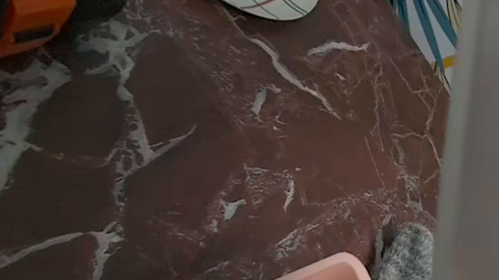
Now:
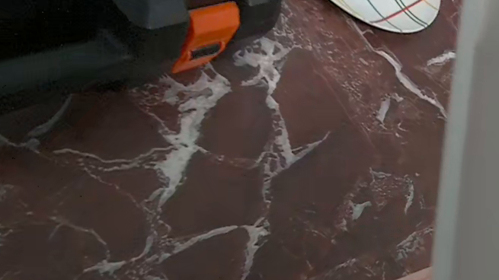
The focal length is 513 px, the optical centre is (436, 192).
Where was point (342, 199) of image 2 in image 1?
[212, 198]
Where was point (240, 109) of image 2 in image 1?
[84, 101]
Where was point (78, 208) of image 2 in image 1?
out of view
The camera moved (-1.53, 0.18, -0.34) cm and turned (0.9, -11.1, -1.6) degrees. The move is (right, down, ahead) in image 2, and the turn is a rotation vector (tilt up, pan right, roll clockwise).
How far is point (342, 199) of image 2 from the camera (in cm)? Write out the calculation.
Match in image 1: (212, 198)
Lens distortion: small
With the camera's turn undone = (212, 198) rotated by (-0.9, 11.1, 1.6) degrees = (322, 201)
Disparity in x = 322 - 342 = -20 px
Pixels from centre = 322 - 436 = -114 px
Depth = (focal length * move right - pixels from centre * move ahead) / disparity = (513 * (-1.53) - (-114) * (-0.34)) / (-20) = (-784.89 - 38.76) / (-20) = -823.65 / (-20) = 41.2 cm
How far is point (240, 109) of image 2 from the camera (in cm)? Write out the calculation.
Match in image 1: (84, 101)
Lens distortion: small, but non-square pixels can throw off triangulation
Estimated depth: about 38.2 cm
